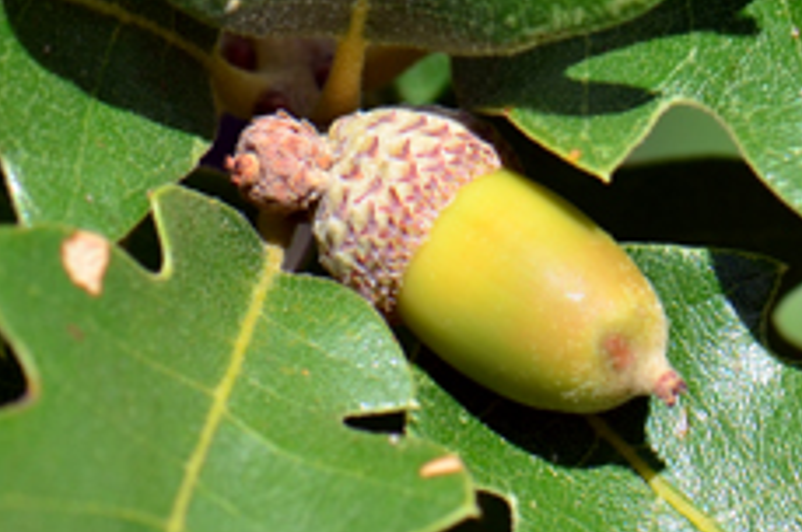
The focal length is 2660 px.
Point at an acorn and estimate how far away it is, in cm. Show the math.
Position in the image: (467, 253)
Edges: (257, 120), (681, 390)
Apparent span = √((681 - 257)² + (390 - 120)²) = 503 px
True span ≈ 2.5 cm
Distance = focal length · true span / apparent span = 2660 · 2.5 / 503 = 13.2 cm
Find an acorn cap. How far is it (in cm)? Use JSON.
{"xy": [390, 194], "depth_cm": 13.4}
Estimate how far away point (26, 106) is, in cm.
12.9
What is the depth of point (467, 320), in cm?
13.3
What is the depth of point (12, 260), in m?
0.118
